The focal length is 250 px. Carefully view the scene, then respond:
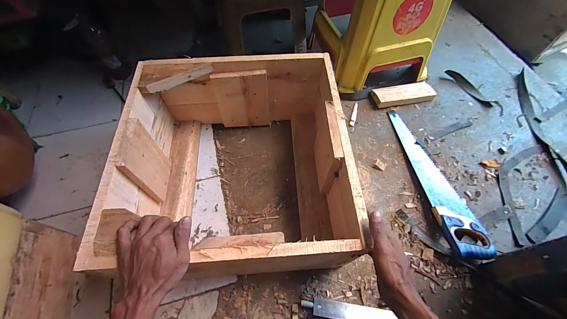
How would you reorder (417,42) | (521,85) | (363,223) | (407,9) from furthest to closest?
(521,85) → (417,42) → (407,9) → (363,223)

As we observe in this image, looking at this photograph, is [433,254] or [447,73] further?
[447,73]

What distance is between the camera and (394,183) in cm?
72.9

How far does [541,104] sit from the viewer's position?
847 mm

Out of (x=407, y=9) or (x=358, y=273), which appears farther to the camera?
(x=407, y=9)

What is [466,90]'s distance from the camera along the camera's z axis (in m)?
0.90

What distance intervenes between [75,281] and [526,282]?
103.7 cm

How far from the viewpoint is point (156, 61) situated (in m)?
0.63

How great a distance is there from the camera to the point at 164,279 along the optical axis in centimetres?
36.2

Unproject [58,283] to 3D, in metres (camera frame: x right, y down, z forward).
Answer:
(-0.488, 0.268, 0.553)

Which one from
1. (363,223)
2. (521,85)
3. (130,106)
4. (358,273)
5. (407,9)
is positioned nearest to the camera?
(363,223)

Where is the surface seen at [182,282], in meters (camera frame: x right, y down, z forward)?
(-0.236, 0.289, 0.596)

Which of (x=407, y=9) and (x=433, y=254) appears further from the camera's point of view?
(x=407, y=9)

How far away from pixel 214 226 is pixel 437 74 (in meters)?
0.93

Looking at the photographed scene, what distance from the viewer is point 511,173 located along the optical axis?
736 mm

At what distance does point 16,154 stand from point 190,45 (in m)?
0.70

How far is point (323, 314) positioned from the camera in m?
0.57

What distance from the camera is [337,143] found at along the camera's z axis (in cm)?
52.1

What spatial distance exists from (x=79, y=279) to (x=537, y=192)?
1213 mm

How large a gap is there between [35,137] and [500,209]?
1.36 m

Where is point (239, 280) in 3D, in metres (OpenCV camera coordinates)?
(-0.107, 0.292, 0.616)

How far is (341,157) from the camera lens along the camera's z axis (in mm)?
505

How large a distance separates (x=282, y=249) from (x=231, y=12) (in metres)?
0.75
